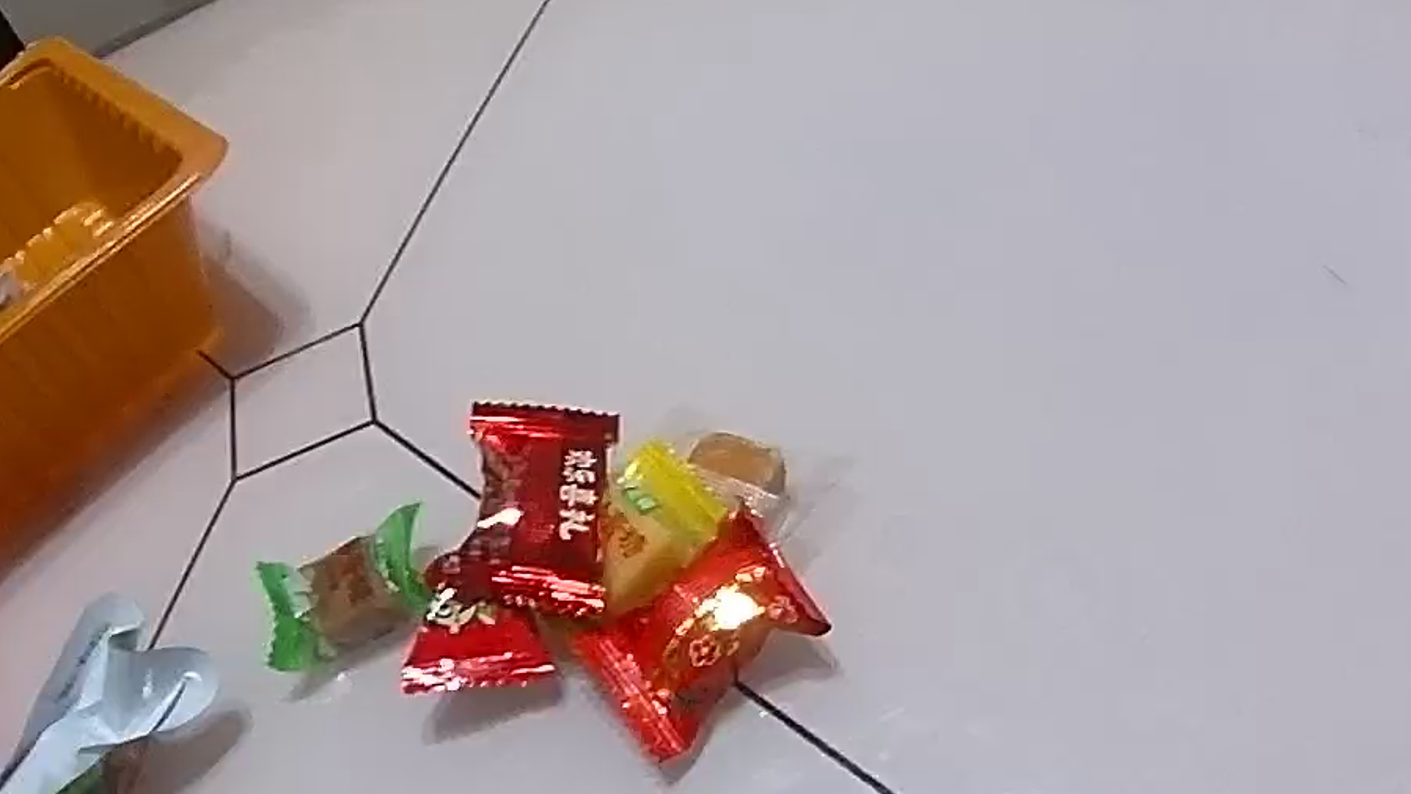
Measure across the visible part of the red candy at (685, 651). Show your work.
Actual size ≈ 4.4 cm
Endpoints: (613, 705), (792, 574)
Apparent size = √((792 − 613)² + (705 − 574)²) = 222 px
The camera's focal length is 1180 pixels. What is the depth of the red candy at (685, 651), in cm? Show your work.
Distance = focal length × actual size ÷ apparent size = 1180 × 4.4 ÷ 222 = 23.4 cm
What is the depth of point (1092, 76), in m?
0.32
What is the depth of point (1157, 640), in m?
0.22
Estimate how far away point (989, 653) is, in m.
0.23
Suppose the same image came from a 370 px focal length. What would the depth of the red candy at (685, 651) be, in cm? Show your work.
Distance = focal length × actual size ÷ apparent size = 370 × 4.4 ÷ 222 = 7.3 cm
